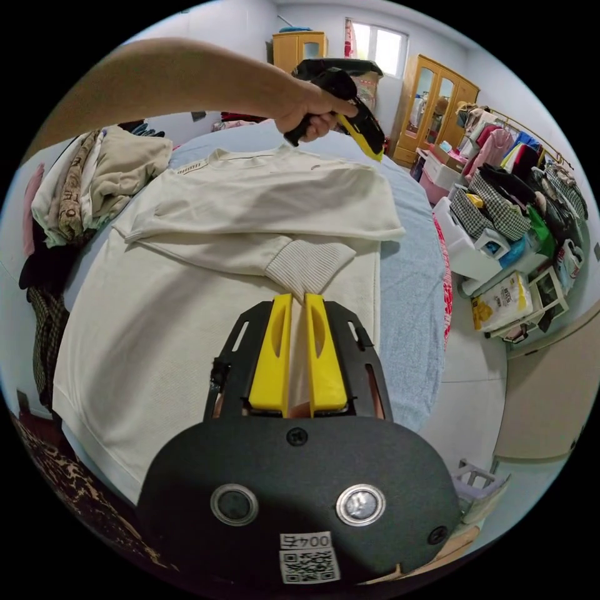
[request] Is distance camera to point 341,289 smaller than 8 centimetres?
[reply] no
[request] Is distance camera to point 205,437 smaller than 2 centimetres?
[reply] no
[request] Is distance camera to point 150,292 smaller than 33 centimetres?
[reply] yes
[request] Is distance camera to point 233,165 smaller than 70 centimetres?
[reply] yes
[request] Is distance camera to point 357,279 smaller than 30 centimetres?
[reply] yes
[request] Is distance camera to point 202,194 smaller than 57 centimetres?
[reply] yes
